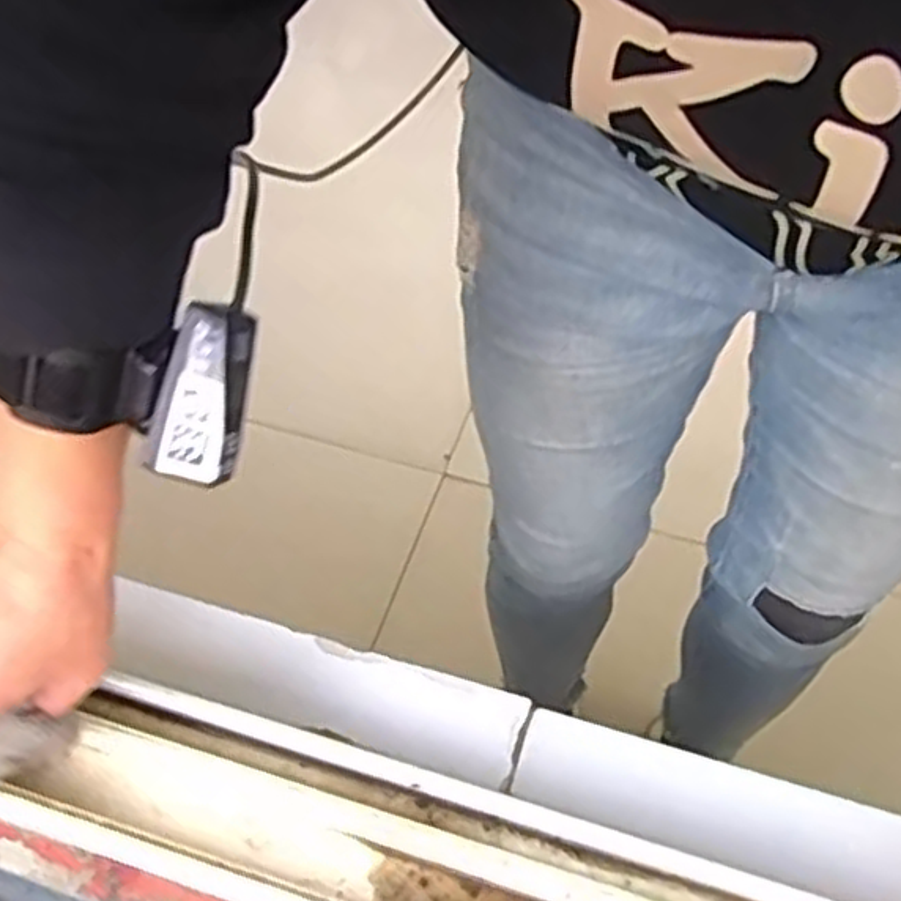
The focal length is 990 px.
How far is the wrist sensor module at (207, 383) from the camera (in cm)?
39.2
